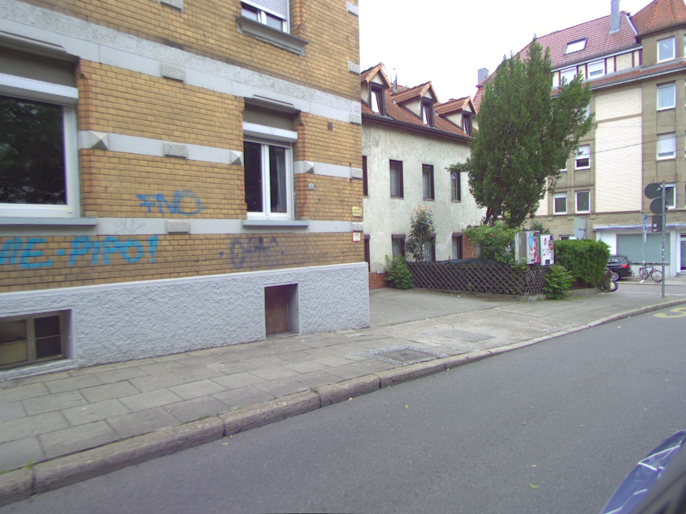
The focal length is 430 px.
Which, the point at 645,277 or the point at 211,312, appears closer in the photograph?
the point at 211,312

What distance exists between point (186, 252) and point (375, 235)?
11678 mm

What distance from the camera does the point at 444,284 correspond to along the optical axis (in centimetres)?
1633

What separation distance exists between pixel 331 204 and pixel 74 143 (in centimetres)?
448

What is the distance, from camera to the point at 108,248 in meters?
5.39

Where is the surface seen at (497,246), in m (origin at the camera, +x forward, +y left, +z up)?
(14.83, -5.19, 0.36)

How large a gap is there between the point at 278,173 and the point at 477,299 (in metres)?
8.74

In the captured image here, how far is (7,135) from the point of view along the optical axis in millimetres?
7709

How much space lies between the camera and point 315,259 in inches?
316

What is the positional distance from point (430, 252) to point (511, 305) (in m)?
5.01

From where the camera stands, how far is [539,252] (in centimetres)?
1454

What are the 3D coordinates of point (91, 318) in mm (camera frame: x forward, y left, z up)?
(5176, 3190, -758)

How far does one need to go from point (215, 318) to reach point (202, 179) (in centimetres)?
206

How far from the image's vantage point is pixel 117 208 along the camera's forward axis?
17.9 ft

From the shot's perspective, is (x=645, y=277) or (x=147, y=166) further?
(x=645, y=277)

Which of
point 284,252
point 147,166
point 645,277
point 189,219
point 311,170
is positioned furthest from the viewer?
point 645,277

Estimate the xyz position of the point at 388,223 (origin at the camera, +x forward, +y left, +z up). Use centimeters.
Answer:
(1773, -184, 133)

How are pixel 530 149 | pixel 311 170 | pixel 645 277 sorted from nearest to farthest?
pixel 311 170 < pixel 530 149 < pixel 645 277

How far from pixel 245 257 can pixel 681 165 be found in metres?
33.4

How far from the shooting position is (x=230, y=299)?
21.7 ft

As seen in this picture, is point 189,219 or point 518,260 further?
point 518,260

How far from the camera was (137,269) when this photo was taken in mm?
5659

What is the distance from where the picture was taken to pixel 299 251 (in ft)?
25.4
